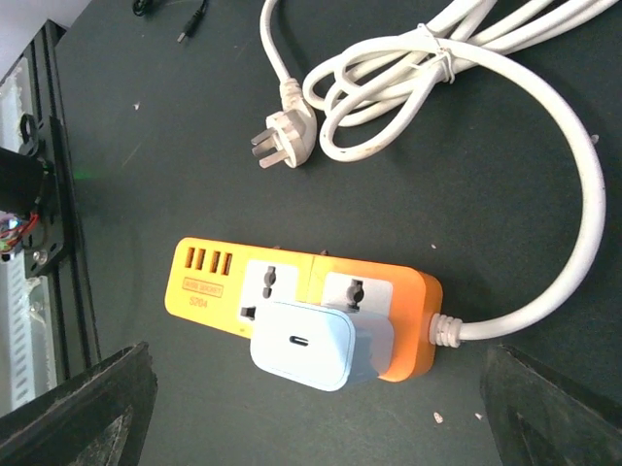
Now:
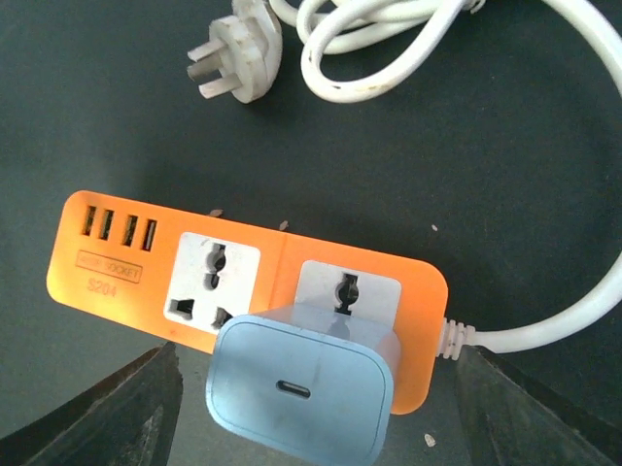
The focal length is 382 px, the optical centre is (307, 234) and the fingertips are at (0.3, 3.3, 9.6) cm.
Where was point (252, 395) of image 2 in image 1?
[276, 346]
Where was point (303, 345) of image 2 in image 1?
[305, 313]
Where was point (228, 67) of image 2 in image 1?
[279, 145]
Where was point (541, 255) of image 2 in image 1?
[518, 261]
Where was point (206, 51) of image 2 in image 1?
[264, 137]
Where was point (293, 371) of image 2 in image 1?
[299, 329]
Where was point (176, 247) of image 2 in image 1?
[244, 270]
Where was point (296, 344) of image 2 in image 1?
[301, 312]
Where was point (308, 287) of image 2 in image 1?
[330, 292]
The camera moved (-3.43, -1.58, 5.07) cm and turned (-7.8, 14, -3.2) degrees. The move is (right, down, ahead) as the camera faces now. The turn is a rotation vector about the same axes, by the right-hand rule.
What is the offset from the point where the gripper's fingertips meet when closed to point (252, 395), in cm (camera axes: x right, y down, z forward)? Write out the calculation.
Match in image 1: (276, 346)
Lens distortion: small
Without the rotation = (276, 346) rotated by (7.8, -14, 3.2) degrees = (176, 291)
Disparity in y = 291 - 395 = -104 px
Pixels from centre = 291 - 234 = 57 px
Depth = (focal length * move down - pixels from centre * move ahead) / disparity = (382 * (-1.58) - 57 * 5.07) / (-104) = (-603.56 - 288.99) / (-104) = -892.55 / (-104) = 8.6 cm
Right of the camera = (x - centre x) * depth / focal length = (252 - 307) * 8.6 / 382 = -1.2 cm
Down from the camera = (y - centre y) * depth / focal length = (395 - 234) * 8.6 / 382 = 3.6 cm
From the fingertips = (right, down, depth) - fingertips = (-1.2, 3.6, 8.6) - (0.3, 3.3, 9.6) = (-1.5, 0.3, -1.0) cm
Would closing now pinch that exact spot? yes
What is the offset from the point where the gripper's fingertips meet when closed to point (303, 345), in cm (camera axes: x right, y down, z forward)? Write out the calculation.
Match in image 1: (305, 313)
Lens distortion: small
Without the rotation = (305, 313) rotated by (7.8, -14, 3.2) degrees = (207, 259)
Disparity in x = 207 - 303 = -96 px
Pixels from centre = 207 - 307 = -100 px
Depth = (focal length * move right - pixels from centre * move ahead) / disparity = (382 * (-3.43) - (-100) * 5.07) / (-96) = (-1310.26 - (-507)) / (-96) = -803.26 / (-96) = 8.4 cm
Right of the camera = (x - centre x) * depth / focal length = (303 - 307) * 8.4 / 382 = -0.1 cm
Down from the camera = (y - centre y) * depth / focal length = (345 - 234) * 8.4 / 382 = 2.4 cm
From the fingertips = (right, down, depth) - fingertips = (-0.1, 2.4, 8.4) - (0.3, 3.3, 9.6) = (-0.4, -0.9, -1.2) cm
Would closing now pinch that exact spot? maybe
